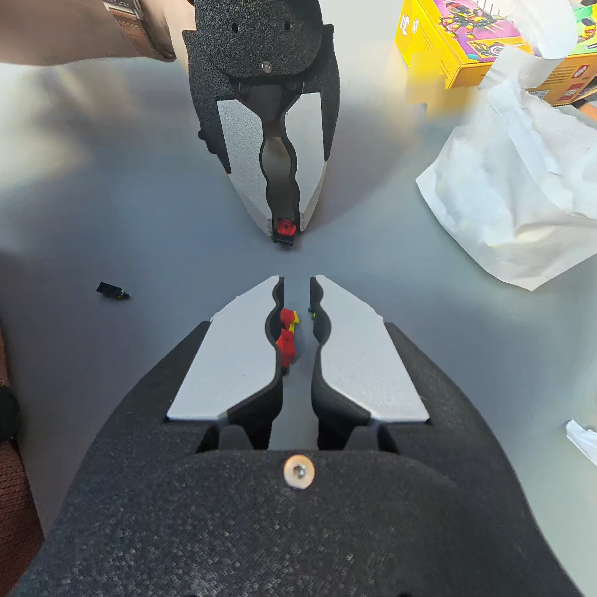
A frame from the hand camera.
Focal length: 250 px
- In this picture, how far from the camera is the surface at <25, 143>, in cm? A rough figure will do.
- 25 cm.
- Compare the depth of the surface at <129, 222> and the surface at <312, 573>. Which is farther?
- The surface at <129, 222>.
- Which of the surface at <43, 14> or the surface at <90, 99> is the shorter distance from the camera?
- The surface at <43, 14>.
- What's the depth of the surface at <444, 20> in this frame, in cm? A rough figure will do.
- 24 cm.
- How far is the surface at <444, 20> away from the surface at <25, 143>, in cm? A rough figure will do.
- 43 cm.
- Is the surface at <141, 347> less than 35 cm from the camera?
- Yes.
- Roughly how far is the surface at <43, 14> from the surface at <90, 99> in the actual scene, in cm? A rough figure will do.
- 10 cm.
